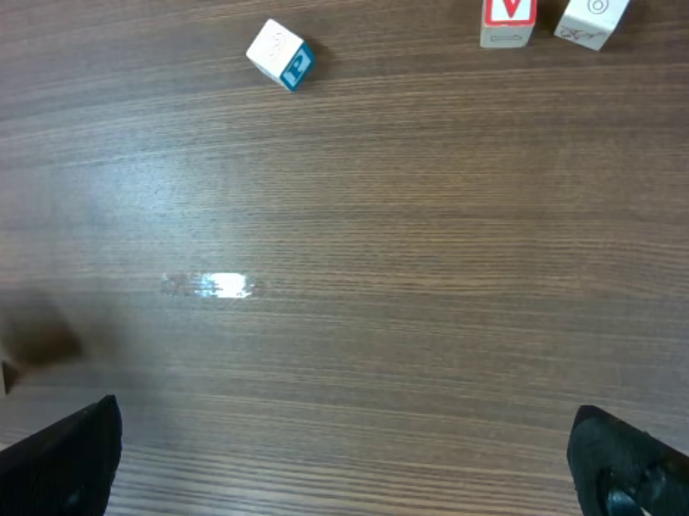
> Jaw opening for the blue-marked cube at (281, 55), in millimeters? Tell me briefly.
Edge to edge, the blue-marked cube at (281, 55) spans 40mm.
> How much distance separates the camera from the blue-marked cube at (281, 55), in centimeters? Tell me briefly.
Seen from the camera, the blue-marked cube at (281, 55) lies at a depth of 31.4cm.
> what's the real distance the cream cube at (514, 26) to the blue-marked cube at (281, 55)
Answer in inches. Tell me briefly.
Between the cream cube at (514, 26) and the blue-marked cube at (281, 55), the distance is 5.9in.
